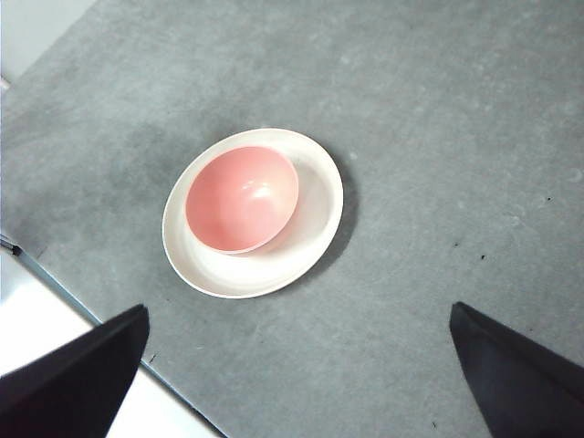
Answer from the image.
Q1. Which lies at a shorter distance from the camera: the bowl near 242,198 or the spot at pixel 133,322?
A1. spot at pixel 133,322

Q2. Distance of the spot at pixel 184,67 from the lens in millimeters? Leave out the unit.
A2. 605

Q3. What distance is the spot at pixel 203,107 from the camera at in millimeters? Leave out the unit.
A3. 557

Q4. If I'm looking through this camera, how far away is the spot at pixel 517,203 in millimeters? Leave out the unit.
A4. 386

